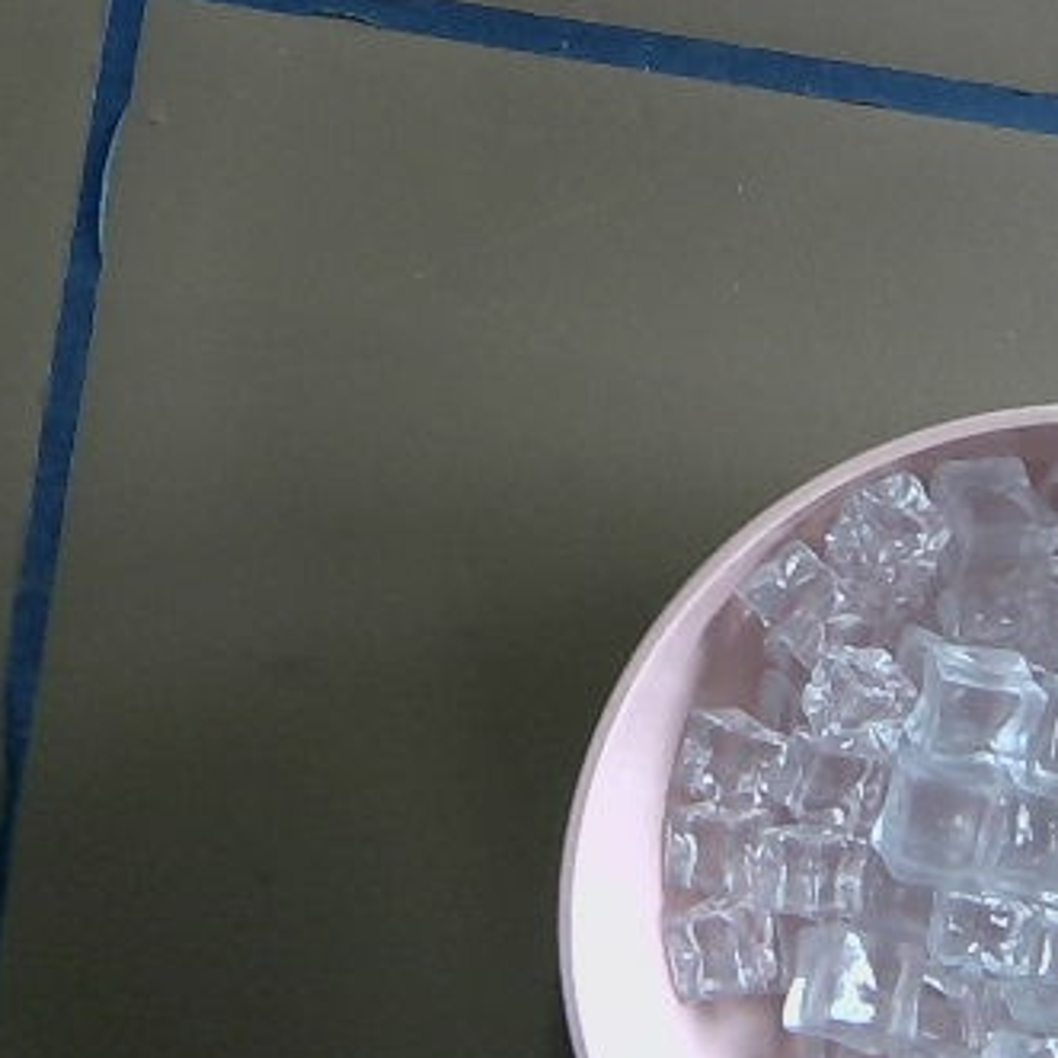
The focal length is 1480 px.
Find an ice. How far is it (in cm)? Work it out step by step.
Position in the image: (720, 944)
Edges: (670, 957), (774, 942)
Span in pixels = sqrt((774 - 670)^2 + (957 - 942)^2) = 105 px
Real span: about 2.3 cm
Depth = focal length * real span / span in pixels = 1480 * 2.3 / 105 = 32.4 cm
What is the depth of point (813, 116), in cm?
37.2
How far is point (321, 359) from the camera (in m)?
0.38
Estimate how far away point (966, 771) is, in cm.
32.3
